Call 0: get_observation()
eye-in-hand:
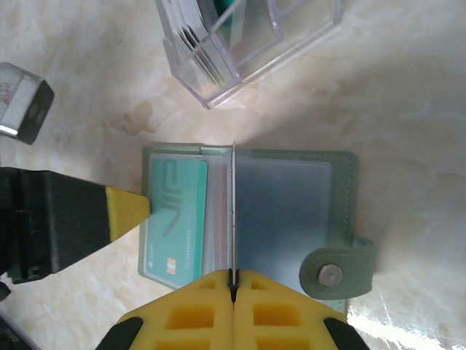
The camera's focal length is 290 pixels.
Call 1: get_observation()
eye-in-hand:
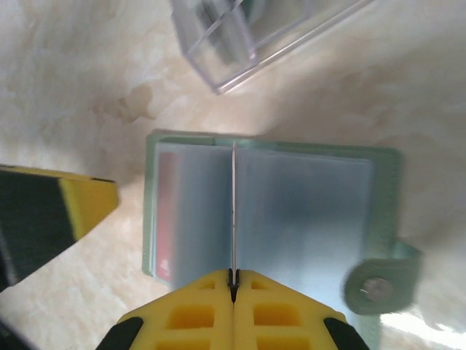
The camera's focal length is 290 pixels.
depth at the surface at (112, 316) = 252 millimetres.
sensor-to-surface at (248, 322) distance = 61 millimetres.
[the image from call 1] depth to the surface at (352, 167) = 129 millimetres.
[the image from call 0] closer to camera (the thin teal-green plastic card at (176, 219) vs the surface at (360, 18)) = The surface at (360, 18).
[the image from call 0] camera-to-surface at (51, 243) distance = 166 millimetres.
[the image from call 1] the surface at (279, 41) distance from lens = 152 millimetres.
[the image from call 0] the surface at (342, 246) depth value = 139 millimetres.
